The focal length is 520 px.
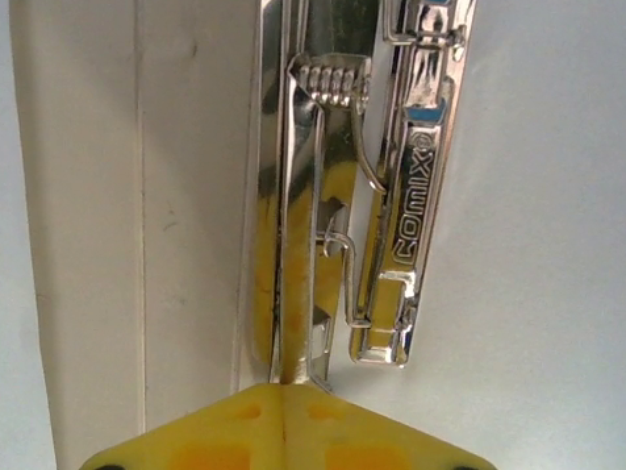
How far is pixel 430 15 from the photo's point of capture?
3.11 inches

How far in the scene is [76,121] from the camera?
3.42 inches

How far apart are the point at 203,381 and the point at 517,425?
64mm

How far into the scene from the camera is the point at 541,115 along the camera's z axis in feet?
0.281

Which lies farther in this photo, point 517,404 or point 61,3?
point 517,404

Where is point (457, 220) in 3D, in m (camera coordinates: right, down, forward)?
(0.025, -0.003, 0.092)

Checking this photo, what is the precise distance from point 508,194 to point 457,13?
0.102ft

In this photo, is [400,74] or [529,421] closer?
[400,74]

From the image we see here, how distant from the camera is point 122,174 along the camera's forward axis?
0.295 feet

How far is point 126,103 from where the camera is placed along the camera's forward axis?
0.085 m

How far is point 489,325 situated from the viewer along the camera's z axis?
9.9cm

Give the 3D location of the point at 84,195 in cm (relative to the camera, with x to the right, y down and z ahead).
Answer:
(-4.2, -0.7, 9.2)

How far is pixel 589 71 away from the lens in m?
0.083

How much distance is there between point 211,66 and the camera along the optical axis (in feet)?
0.270

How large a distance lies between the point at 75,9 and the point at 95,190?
0.030m

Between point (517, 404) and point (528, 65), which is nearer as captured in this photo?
point (528, 65)

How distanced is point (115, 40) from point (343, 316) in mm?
63
